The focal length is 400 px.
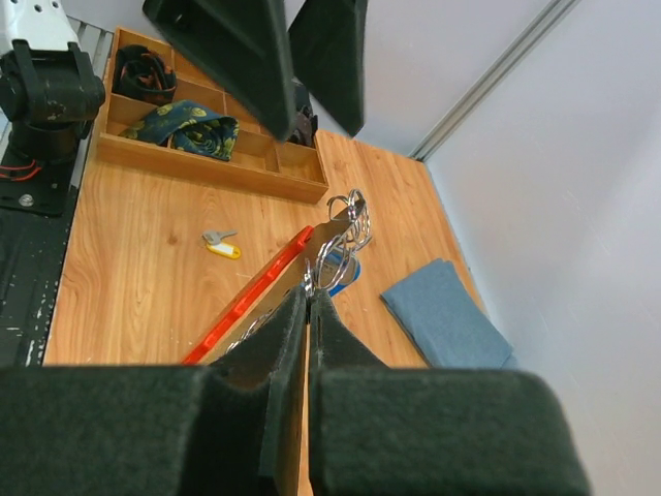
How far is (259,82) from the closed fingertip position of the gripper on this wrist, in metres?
0.101

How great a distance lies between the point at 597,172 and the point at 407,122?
430 mm

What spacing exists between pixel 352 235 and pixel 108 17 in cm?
74.9

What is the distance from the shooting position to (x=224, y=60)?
0.185m

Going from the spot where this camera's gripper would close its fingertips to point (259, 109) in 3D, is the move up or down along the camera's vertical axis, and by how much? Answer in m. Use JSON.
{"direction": "up", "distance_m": 0.083}

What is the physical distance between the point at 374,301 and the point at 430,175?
1.547 ft

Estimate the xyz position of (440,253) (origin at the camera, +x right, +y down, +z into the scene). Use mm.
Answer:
(234, 17, 833)

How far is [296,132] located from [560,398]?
630 millimetres

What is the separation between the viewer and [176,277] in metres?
0.504

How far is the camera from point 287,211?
673 mm

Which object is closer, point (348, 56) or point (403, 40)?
point (348, 56)

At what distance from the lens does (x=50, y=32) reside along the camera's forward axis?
39.9cm

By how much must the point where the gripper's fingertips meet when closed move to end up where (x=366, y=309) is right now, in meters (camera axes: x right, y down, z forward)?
(0.068, 0.082, 0.489)

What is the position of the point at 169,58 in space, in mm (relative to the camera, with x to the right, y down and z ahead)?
(-268, -318, 679)

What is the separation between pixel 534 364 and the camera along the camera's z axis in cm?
71.9

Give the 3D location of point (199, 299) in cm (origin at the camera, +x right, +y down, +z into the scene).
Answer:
(-16.0, 6.8, 50.4)

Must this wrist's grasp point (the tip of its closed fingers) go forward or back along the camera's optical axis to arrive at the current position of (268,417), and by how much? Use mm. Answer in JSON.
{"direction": "back", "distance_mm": 98}

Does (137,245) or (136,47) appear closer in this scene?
(137,245)

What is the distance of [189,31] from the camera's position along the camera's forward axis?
184 millimetres

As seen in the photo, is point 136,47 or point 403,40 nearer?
point 136,47

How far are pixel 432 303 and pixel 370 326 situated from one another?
0.468 feet

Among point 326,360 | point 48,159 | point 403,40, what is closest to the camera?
point 326,360

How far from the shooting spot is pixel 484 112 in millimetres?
905

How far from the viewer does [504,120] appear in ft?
2.804

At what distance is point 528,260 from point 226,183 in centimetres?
57.0

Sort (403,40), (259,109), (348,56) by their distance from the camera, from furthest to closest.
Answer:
1. (403,40)
2. (348,56)
3. (259,109)

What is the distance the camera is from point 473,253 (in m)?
0.874
